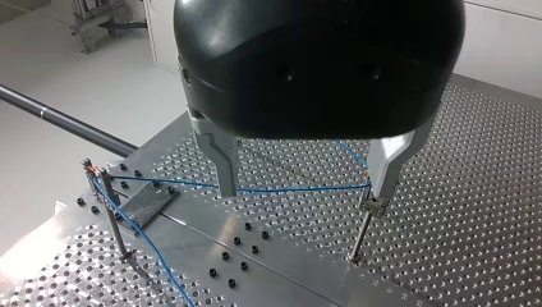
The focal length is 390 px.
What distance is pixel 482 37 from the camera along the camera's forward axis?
1.26m

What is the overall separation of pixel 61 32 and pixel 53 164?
1.14m

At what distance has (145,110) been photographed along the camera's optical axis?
1.85 m

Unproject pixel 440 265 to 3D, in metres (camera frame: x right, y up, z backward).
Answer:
(0.237, -0.143, -0.559)

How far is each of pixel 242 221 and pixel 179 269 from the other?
116 mm

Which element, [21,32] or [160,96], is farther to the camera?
[21,32]

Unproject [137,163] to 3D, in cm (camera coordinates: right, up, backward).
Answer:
(-23.5, 0.4, -66.2)

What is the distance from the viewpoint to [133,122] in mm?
1788

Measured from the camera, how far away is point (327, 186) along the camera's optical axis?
0.66m

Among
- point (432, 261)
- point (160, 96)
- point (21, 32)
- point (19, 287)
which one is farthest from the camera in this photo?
point (21, 32)

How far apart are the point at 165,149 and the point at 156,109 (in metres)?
1.25

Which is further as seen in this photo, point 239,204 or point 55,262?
point 239,204

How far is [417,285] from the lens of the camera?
533 mm

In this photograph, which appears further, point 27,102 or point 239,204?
point 27,102

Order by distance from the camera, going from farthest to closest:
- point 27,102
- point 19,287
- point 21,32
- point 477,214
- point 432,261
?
1. point 21,32
2. point 27,102
3. point 477,214
4. point 432,261
5. point 19,287

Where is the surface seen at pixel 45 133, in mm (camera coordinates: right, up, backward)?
(-1007, 140, -1708)

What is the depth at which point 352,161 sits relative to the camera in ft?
2.31

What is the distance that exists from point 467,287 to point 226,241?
340 millimetres

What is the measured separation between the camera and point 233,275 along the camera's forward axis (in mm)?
520

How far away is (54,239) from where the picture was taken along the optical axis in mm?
543

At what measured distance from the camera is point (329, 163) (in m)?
0.70

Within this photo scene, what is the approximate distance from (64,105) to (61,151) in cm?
31.2

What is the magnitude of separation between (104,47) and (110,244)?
2010 mm
